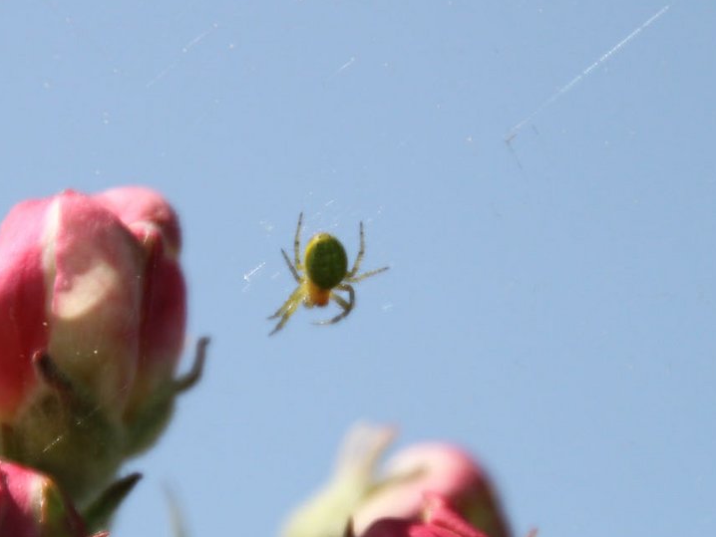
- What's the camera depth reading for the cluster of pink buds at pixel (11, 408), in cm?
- 14.3 cm
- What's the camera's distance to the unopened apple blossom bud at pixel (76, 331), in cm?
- 14.2 cm
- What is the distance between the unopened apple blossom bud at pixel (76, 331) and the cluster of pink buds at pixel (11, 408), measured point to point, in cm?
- 0.6 cm
